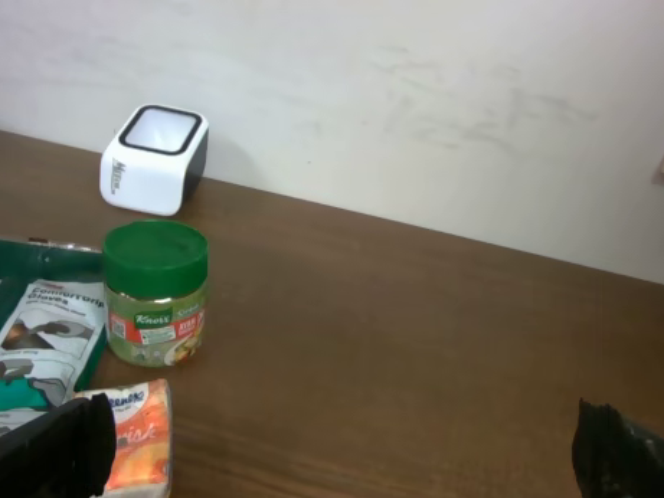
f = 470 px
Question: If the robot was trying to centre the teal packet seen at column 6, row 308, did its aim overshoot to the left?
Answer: No

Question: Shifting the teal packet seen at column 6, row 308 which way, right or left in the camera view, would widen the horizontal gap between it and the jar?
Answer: Left

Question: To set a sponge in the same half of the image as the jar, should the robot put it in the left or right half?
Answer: Left

